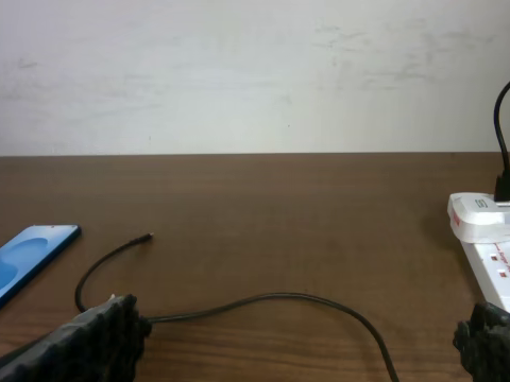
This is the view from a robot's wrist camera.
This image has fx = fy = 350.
If the hand keeps moving straight where it points, how far until the fingertips are level with the phone near 5,271?
22.5 cm more.
Which direction and how far sideways to align the fingertips with the phone near 5,271?
32.7 cm to the left.
